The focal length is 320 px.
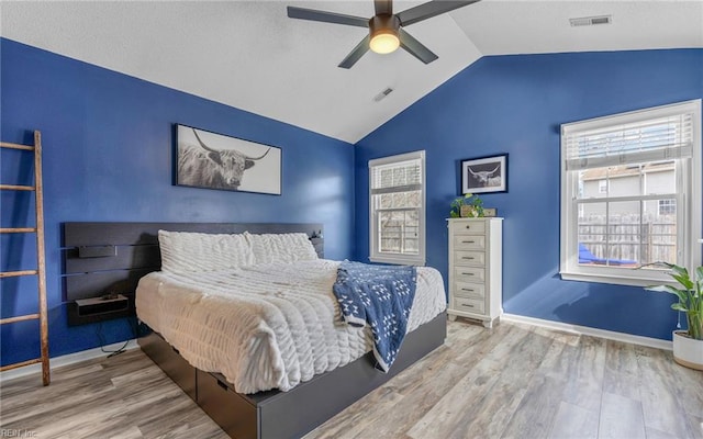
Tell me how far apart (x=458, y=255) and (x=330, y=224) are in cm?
201

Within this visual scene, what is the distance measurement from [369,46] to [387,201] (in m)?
2.86

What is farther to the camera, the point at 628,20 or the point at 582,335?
the point at 582,335

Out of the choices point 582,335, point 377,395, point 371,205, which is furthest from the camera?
point 371,205

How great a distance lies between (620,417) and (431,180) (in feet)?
10.2

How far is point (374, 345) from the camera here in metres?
2.05

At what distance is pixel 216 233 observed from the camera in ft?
11.5

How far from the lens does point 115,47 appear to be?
8.70ft

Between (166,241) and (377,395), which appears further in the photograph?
(166,241)

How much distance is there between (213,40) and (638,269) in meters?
4.46

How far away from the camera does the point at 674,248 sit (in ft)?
9.51

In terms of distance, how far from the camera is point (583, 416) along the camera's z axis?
1858 mm

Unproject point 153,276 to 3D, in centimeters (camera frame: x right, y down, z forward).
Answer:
(-168, 48, 270)

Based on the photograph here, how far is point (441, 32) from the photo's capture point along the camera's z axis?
336 cm

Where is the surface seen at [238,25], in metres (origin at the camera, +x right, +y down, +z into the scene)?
(-0.98, -1.68, 2.76)

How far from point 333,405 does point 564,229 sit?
2.98 meters

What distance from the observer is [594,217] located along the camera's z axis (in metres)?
3.31

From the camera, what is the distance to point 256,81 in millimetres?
3455

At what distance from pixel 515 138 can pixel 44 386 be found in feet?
15.8

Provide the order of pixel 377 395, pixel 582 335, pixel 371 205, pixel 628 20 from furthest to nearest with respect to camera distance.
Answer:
pixel 371 205 > pixel 582 335 > pixel 628 20 > pixel 377 395

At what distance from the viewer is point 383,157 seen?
4.93 metres

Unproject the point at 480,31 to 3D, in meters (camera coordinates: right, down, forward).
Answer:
(1.34, -1.96, 3.31)

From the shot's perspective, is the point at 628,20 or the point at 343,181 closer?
the point at 628,20
